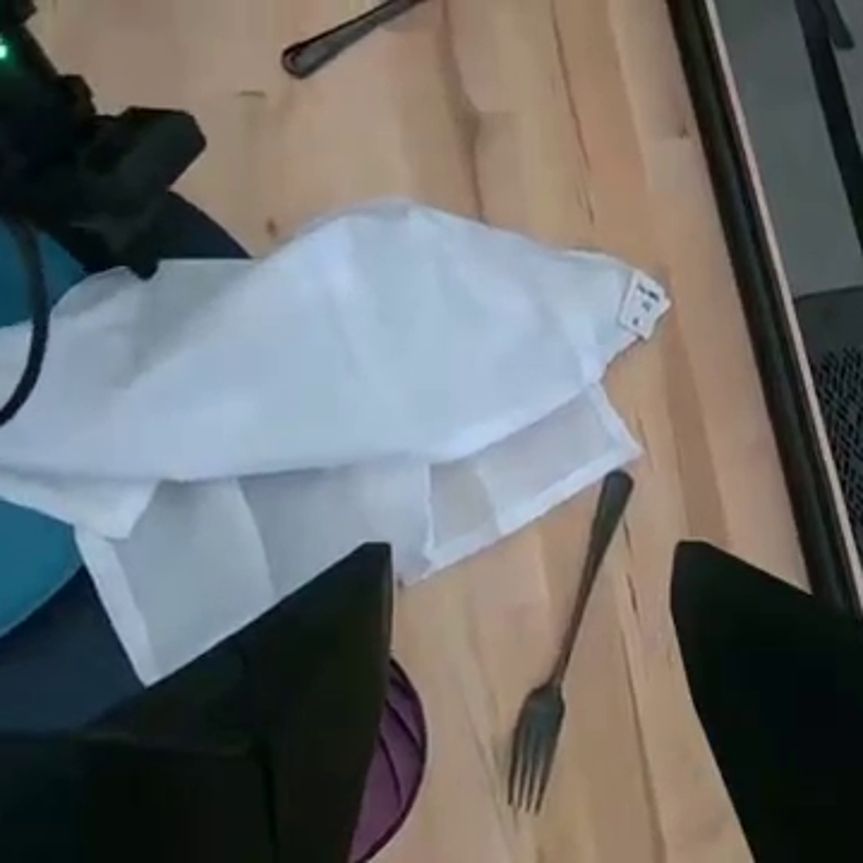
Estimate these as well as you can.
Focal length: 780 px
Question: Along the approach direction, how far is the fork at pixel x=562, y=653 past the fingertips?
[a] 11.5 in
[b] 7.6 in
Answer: [a] 11.5 in

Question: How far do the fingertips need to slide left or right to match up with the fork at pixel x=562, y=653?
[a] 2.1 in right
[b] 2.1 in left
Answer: [a] 2.1 in right

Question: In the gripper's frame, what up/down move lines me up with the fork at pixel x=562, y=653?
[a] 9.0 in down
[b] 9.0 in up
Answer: [a] 9.0 in down

